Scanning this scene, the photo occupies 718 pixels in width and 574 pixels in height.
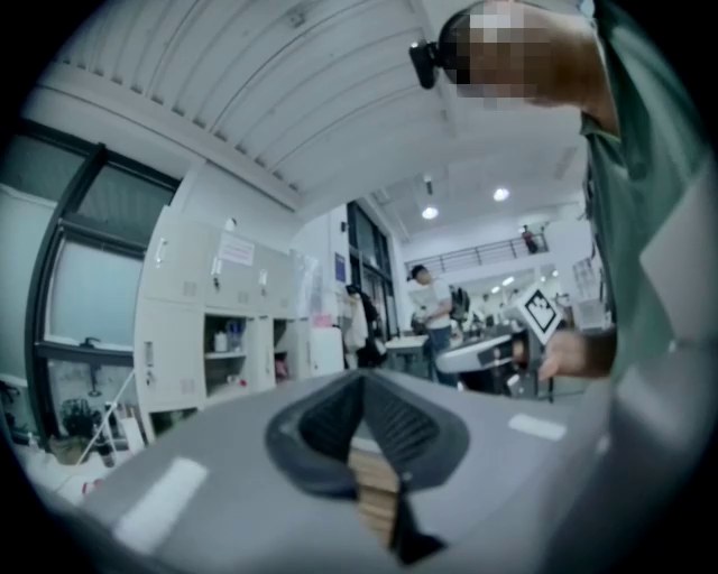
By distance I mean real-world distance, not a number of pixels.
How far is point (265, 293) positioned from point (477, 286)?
680.8cm

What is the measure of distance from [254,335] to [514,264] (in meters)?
7.556

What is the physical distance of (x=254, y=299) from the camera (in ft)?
2.915

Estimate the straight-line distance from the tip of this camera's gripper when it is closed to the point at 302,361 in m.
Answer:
0.985

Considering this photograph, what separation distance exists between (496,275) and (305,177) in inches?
260.70

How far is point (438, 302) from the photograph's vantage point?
1707mm

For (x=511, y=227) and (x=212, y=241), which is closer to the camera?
(x=212, y=241)

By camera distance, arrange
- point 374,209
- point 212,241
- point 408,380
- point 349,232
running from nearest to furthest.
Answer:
point 408,380 → point 212,241 → point 349,232 → point 374,209

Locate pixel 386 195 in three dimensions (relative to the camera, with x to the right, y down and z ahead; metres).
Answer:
(0.794, -2.811, 4.791)

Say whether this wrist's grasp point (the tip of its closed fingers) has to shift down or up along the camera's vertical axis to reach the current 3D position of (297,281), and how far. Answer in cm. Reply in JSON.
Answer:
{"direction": "up", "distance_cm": 9.4}

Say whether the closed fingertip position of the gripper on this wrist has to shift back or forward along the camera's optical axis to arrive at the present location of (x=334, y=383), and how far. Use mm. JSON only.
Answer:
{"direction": "back", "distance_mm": 25}

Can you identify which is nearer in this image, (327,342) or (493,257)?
(327,342)

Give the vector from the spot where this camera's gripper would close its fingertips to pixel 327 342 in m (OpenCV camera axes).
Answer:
(-0.279, 0.398, 1.202)

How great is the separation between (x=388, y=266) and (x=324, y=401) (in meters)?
6.223

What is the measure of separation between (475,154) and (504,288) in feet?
19.192

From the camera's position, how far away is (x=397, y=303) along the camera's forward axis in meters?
5.939

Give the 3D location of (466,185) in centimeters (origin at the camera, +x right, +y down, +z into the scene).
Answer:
(335.0, -322.8, 438.2)

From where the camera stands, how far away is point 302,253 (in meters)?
1.445

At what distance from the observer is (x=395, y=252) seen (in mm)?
6334

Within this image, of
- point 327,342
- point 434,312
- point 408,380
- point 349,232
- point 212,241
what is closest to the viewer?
point 408,380

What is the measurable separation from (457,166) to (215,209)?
5.459 metres

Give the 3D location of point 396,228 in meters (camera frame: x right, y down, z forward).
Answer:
(1.417, -2.321, 6.377)

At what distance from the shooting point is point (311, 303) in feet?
4.846

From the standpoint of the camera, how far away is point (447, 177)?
418.5cm

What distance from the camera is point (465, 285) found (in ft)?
19.026

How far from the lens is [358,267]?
3.892 m

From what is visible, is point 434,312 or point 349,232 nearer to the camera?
point 434,312
